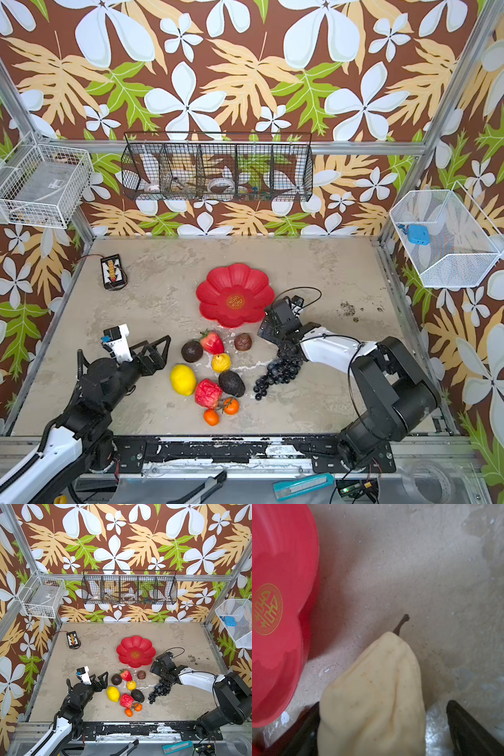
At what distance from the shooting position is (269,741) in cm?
17.5

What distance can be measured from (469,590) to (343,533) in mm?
129

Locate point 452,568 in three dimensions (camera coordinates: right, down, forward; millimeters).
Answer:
(58, -45, 107)

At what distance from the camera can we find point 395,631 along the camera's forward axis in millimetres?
121

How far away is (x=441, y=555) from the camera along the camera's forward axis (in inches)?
4.33

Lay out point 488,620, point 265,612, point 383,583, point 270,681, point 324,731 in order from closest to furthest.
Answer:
point 324,731 < point 488,620 < point 383,583 < point 270,681 < point 265,612

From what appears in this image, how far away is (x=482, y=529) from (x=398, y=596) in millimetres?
76

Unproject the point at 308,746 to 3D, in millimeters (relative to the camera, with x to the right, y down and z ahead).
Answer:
(-38, 59, 79)

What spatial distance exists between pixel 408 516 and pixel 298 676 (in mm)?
145

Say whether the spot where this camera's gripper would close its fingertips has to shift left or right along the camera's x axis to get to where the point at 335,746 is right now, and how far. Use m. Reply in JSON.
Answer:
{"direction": "left", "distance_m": 0.024}

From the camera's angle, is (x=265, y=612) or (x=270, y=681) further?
(x=265, y=612)

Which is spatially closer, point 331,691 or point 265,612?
point 331,691

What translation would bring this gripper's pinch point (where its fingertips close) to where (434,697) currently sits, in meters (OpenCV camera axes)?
(0.040, -0.001, 0.014)

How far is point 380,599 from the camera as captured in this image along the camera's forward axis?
0.128 m

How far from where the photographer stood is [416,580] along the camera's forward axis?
0.117 m

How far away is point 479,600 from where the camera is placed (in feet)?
0.326

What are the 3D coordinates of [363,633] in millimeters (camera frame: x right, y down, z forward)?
(-13, 3, 133)

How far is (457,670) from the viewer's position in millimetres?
103

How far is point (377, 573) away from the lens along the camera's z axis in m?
0.130

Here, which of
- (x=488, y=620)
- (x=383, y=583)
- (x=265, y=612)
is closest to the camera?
(x=488, y=620)

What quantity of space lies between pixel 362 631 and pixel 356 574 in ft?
0.170

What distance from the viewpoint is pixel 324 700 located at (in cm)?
7.8

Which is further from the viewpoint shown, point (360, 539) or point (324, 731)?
point (360, 539)

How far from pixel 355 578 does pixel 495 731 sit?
0.518ft

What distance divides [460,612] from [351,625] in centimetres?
9.4

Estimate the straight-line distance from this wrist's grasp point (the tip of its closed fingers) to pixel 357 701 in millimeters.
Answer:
26

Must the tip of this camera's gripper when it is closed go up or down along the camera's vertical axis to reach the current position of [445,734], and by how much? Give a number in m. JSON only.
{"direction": "down", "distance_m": 0.023}
